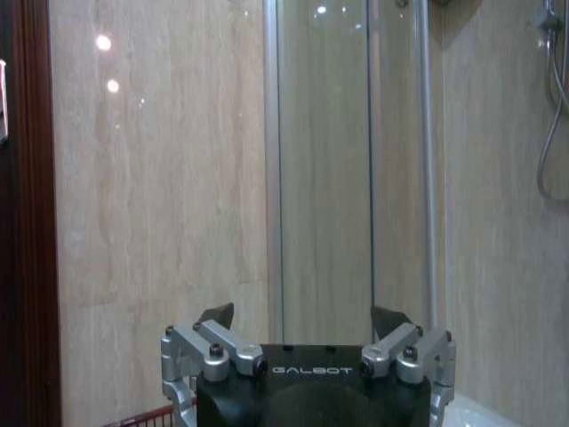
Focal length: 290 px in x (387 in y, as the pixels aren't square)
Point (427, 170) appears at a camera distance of 0.469 m.
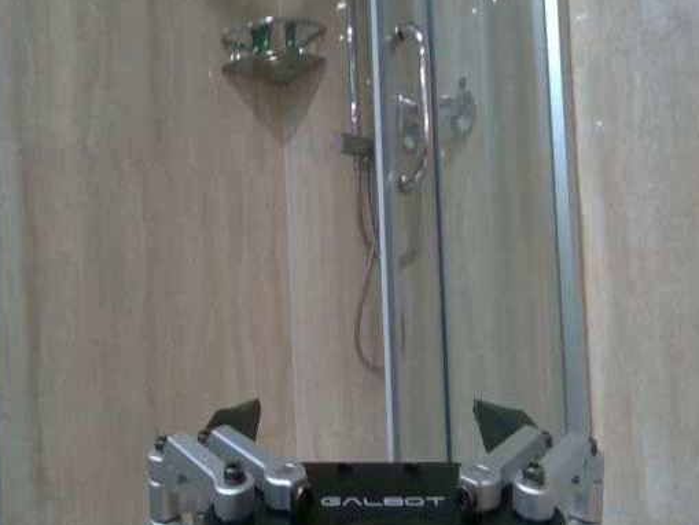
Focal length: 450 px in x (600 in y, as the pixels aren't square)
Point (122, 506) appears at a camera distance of 1.044 m.
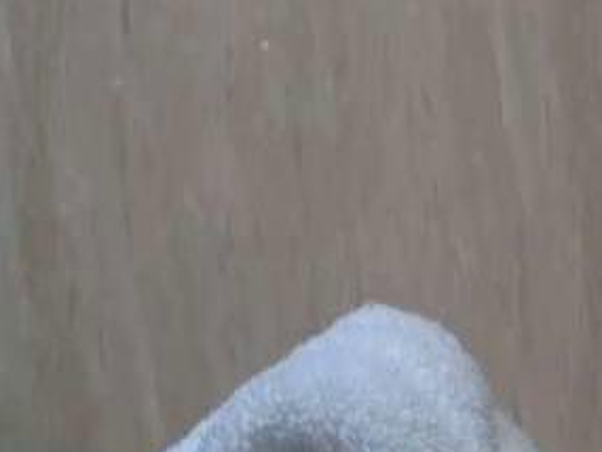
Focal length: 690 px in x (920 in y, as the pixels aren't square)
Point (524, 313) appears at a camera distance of 0.394 m.
